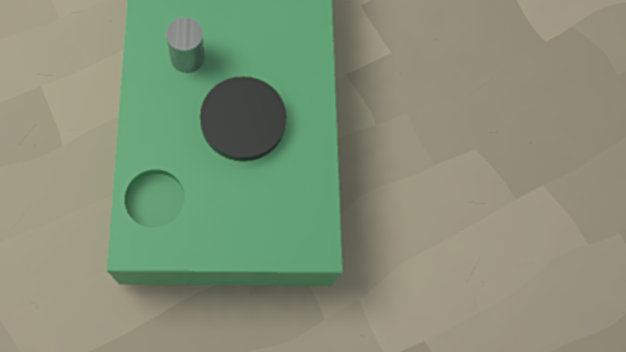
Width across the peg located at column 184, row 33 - 18 mm
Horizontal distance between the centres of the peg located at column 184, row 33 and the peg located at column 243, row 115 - 45 mm
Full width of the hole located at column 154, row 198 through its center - 29 mm
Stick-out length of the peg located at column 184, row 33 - 27 mm
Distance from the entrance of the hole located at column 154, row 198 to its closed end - 8 mm
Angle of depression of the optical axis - 73°
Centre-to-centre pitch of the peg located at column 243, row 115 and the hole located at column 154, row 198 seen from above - 58 mm
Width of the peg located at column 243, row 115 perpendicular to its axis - 43 mm
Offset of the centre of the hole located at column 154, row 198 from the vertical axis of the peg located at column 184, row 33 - 76 mm
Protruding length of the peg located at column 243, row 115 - 7 mm
